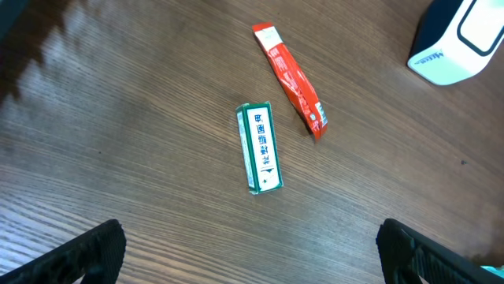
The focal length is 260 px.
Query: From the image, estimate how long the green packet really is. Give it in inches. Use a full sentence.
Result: Taking its longest dimension, the green packet measures about 3.6 inches.
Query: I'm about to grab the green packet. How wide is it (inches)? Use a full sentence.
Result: The green packet is approximately 1.4 inches in width.
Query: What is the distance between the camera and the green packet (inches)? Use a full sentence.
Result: From where the picture was taken, the green packet is about 10.7 inches away.
